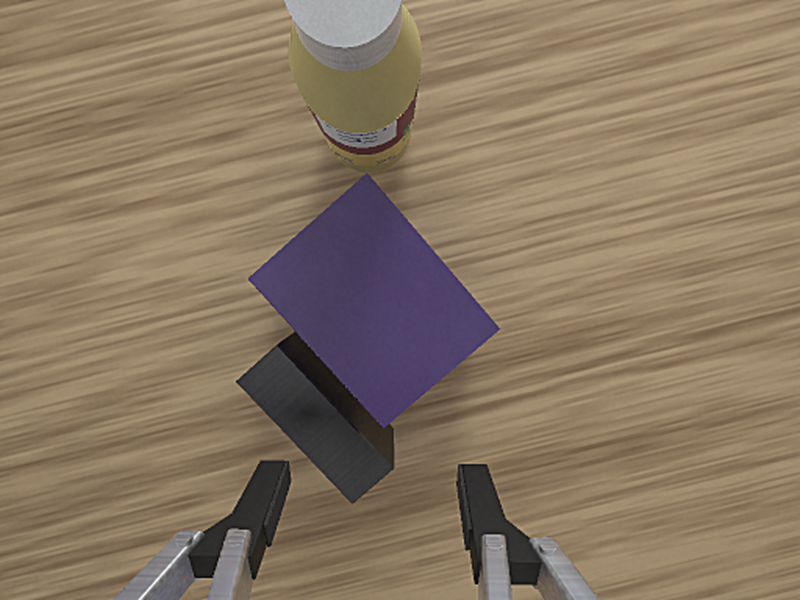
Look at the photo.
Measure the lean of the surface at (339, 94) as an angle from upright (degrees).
22 deg

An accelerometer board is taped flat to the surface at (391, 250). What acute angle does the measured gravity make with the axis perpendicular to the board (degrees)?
0 deg

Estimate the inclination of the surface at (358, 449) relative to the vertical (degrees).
89 deg

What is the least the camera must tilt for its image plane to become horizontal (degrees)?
5 deg

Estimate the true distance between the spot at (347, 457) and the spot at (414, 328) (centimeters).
7 cm

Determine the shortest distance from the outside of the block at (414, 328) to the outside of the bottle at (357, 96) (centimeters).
1 cm

